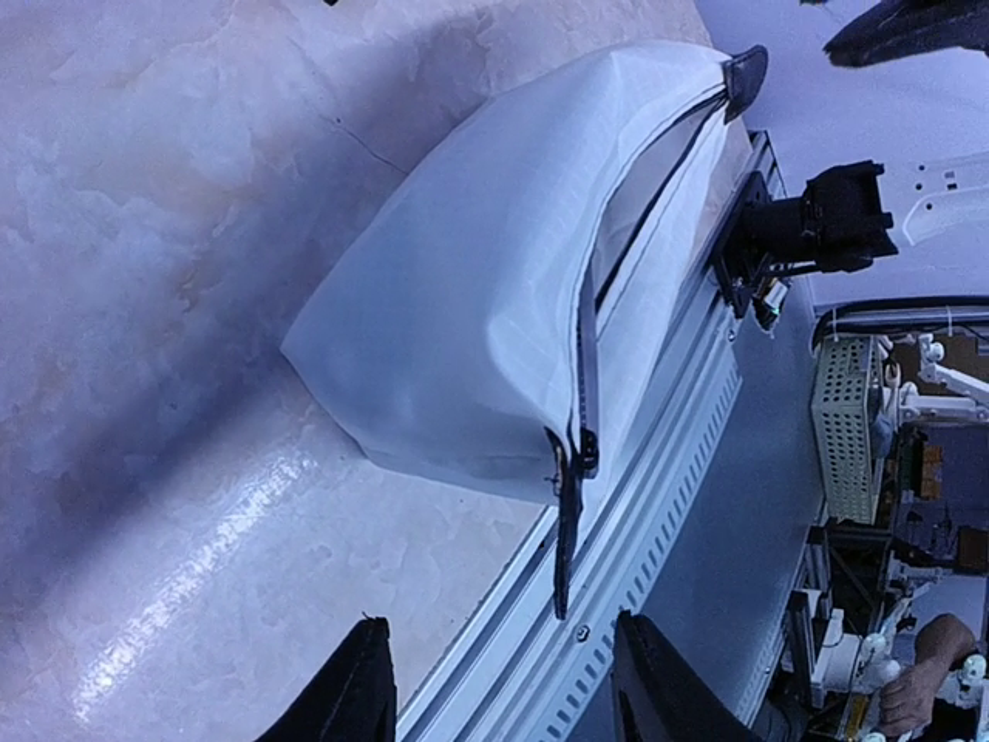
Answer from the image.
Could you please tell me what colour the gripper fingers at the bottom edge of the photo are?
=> The gripper fingers are black.
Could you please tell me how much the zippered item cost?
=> I'm sorry, but its price can't be told from the photo.
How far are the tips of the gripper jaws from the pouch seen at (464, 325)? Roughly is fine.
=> 7 centimeters
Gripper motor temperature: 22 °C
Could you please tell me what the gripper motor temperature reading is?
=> 22 °C
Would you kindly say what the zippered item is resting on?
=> A marble-patterned surface
